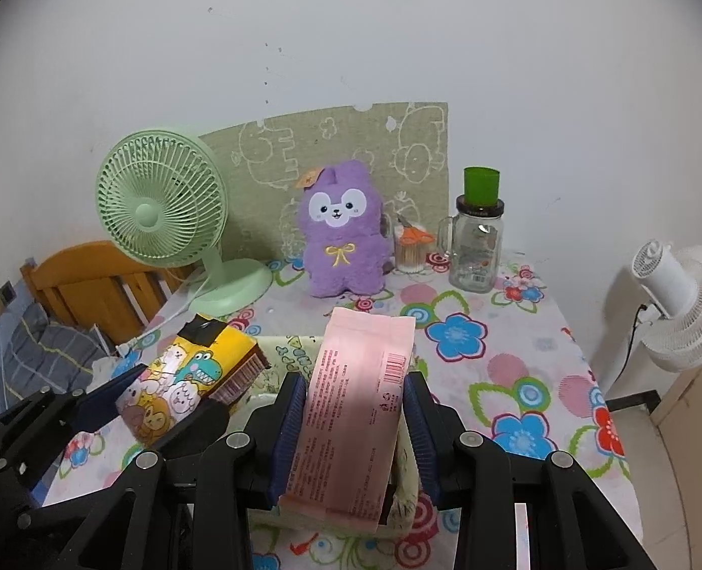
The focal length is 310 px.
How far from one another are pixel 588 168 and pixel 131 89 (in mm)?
938

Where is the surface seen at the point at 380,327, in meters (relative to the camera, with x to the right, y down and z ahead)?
(0.013, 0.019, 0.134)

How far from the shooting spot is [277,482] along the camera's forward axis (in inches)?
2.67

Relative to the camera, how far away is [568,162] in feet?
1.453

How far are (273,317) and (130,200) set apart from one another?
0.926ft

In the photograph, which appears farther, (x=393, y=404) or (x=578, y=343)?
(x=578, y=343)

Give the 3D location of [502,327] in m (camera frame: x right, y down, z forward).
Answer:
(0.209, 0.057, 0.389)

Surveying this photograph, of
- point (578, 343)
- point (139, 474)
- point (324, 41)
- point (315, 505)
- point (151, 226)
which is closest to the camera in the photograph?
point (139, 474)

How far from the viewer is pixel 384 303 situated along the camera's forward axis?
18.41 inches

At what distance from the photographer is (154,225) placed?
35.3 centimetres

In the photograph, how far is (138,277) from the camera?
26.15 inches

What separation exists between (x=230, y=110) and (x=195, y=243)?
0.268 m

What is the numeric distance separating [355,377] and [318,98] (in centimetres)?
48.8

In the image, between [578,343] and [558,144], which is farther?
[578,343]

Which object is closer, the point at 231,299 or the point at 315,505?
the point at 315,505

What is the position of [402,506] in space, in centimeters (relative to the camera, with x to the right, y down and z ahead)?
(2.9, 12.6, 14.2)

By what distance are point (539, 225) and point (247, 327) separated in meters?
0.567

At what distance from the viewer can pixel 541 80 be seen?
37.3 cm

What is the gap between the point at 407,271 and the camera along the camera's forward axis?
53.2 cm

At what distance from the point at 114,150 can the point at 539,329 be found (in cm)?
63.5

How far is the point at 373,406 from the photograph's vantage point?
0.113 m

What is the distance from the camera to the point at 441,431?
3.12 inches

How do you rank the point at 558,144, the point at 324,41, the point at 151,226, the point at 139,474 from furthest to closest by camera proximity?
the point at 558,144 → the point at 324,41 → the point at 151,226 → the point at 139,474
